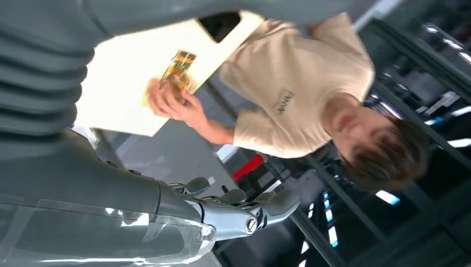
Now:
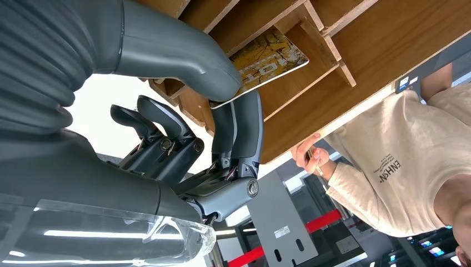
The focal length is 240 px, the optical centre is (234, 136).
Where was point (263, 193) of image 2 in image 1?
[189, 152]
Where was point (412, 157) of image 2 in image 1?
[302, 86]
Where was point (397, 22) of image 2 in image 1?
out of view
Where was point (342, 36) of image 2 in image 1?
out of view
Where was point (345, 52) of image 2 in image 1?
out of view
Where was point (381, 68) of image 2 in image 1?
out of view
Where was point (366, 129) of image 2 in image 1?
[264, 68]
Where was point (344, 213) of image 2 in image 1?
[268, 157]
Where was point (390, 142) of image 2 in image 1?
[284, 76]
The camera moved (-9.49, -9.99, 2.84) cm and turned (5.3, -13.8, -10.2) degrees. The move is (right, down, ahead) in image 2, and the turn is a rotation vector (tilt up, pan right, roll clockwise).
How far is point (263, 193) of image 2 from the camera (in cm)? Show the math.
In image 1: (189, 152)
Lens distortion: small
Corrected for the turn = (189, 152) rotated by (-5.3, 13.8, 10.2) degrees = (243, 171)
Shift in y = 171 - 193 = -22 px
Pixels from centre = 171 - 136 = 35 px
Depth = (focal length * move down - pixels from centre * move ahead) / shift = (240 * (-9.99) - 35 * 2.84) / (-22) = (-2397.6 - 99.4) / (-22) = -2497 / (-22) = 113.5 cm
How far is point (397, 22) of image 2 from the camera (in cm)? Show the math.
In image 1: out of view, so can't triangulate
Estimated depth ~ 17.7 cm
